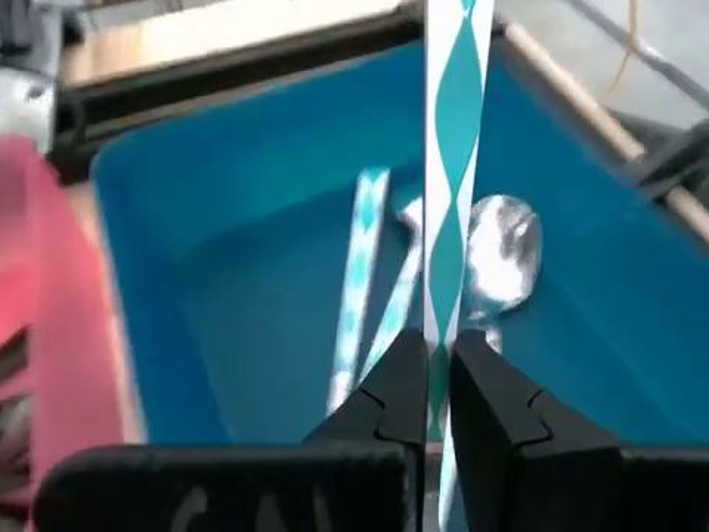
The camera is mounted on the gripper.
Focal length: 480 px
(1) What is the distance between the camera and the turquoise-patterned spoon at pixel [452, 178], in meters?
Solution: Approximately 0.090 m
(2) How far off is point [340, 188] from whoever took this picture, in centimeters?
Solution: Approximately 28.5 cm
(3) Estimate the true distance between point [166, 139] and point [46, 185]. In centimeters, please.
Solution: Approximately 6.0 cm
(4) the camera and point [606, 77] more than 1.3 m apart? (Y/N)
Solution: Y
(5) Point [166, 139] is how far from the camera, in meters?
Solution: Approximately 0.227 m
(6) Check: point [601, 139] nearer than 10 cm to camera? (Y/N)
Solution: N
